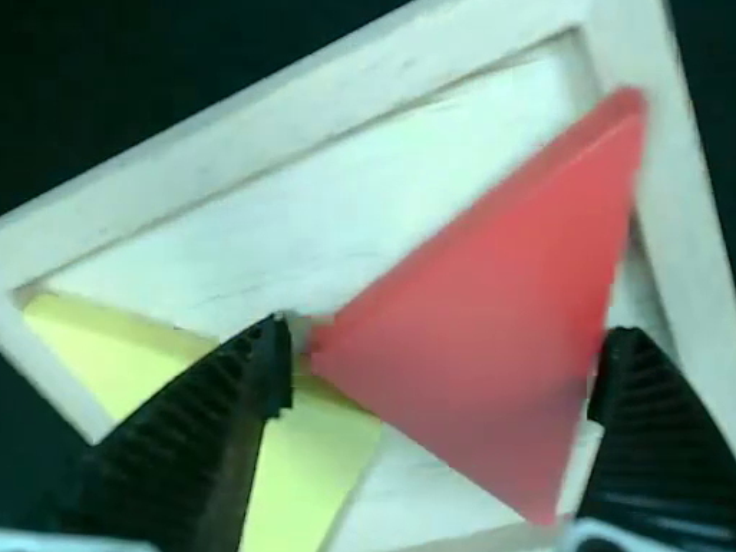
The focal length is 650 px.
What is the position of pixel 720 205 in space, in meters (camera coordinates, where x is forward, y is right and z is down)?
(0.105, 0.055, -0.011)

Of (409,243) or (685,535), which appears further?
(409,243)

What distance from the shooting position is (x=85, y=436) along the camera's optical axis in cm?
14.3

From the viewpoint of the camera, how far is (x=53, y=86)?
3.79 inches

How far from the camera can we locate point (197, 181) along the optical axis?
10.1 centimetres

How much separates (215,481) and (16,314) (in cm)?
5.5

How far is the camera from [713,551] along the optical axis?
7.9 cm

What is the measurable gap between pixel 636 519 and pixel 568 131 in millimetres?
54

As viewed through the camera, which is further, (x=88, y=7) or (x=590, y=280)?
(x=590, y=280)

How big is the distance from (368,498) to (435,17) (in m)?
0.108

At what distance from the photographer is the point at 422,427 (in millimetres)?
132

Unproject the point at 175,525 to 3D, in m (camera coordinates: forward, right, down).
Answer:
(0.084, -0.025, 0.032)

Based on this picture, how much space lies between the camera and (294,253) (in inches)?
4.49

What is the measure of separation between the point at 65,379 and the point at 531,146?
97mm

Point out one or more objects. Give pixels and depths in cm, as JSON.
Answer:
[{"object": "yellow triangle", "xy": [291, 476], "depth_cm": 14.1}, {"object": "wooden tray", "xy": [306, 103], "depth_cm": 9.3}, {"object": "red triangle", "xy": [507, 349], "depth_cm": 12.0}]

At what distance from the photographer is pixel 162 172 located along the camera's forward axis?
0.100m

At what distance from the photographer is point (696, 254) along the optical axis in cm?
10.9

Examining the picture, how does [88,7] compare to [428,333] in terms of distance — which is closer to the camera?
[88,7]
